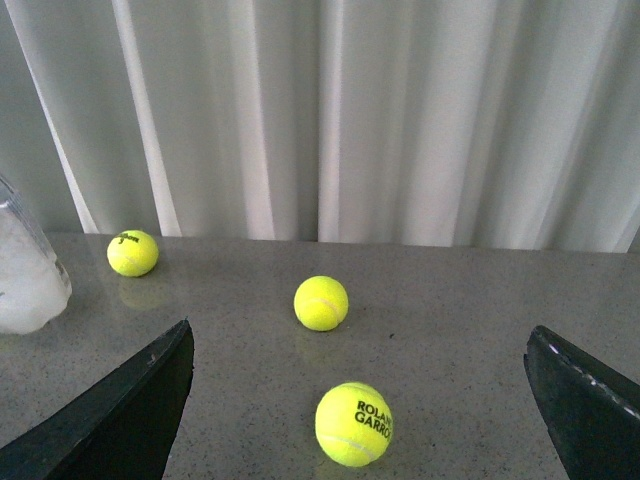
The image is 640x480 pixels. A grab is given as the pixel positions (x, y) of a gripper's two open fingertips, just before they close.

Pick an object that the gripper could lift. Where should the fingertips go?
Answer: [[287, 307], [353, 301]]

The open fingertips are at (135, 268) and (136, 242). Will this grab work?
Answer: Yes

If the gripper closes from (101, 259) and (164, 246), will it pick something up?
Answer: Yes

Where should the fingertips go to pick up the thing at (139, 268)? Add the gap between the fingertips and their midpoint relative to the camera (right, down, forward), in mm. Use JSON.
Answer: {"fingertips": [[101, 257], [163, 251]], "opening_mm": 89, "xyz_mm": [-284, 14, 600]}

